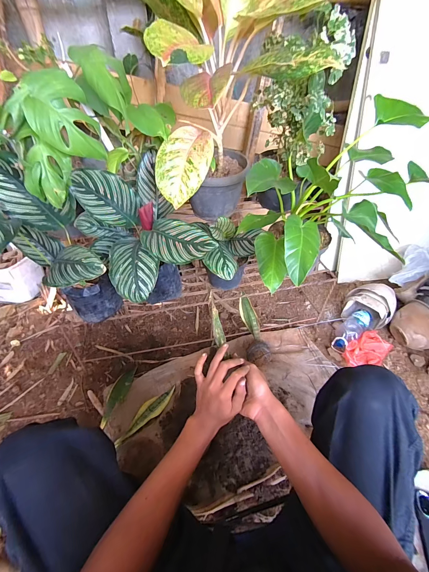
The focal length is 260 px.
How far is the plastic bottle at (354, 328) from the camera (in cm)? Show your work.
Edge pixels: (331, 346), (371, 313)
True size ≈ 22.6 cm
Apparent size = √((371 - 331)² + (346 - 313)²) = 52 px
Depth = focal length × true size / apparent size = 260 × 22.6 / 52 = 113.0 cm
